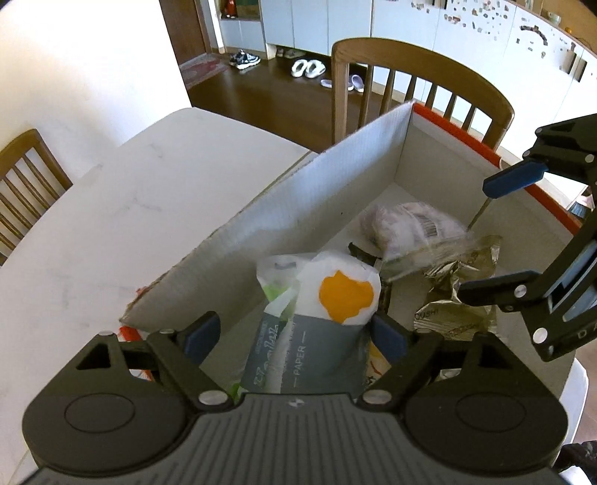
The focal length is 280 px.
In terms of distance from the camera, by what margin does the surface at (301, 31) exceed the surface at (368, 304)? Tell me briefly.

By about 59.5 inches.

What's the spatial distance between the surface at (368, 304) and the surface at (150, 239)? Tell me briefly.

approx 9.9 inches

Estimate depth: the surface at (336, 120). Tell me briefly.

I'd say 28.3 inches.

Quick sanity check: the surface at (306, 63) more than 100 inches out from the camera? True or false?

false

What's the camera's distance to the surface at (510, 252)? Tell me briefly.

I'd say 8.8 inches.

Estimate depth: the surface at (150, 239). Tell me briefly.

11.2 inches, roughly.

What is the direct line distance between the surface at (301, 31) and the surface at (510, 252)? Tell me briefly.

It comes to 86.1 inches.

